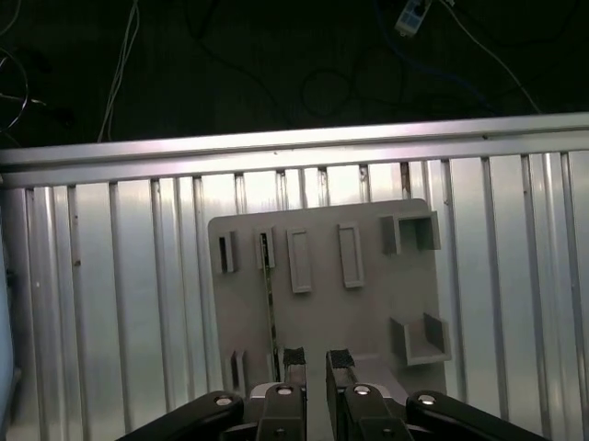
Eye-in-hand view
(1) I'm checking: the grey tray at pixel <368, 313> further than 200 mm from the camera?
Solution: yep
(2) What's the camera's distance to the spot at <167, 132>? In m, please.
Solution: 1.180 m
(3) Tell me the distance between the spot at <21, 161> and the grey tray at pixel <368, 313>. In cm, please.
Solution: 35.6 cm
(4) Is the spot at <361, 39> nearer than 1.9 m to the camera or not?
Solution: yep
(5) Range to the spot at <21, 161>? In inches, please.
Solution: 13.4 in
